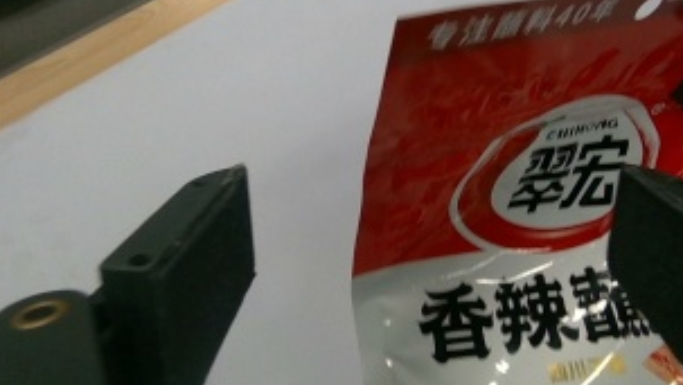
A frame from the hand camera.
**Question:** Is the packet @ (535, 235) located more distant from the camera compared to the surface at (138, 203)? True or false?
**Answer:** false

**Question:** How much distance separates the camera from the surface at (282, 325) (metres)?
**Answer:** 0.235 m

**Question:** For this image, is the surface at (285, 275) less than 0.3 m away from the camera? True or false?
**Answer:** true

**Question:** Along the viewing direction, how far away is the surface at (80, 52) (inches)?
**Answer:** 16.2 in

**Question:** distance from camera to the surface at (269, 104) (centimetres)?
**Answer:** 32.1 cm

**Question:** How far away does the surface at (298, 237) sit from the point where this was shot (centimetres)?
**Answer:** 26.1 cm

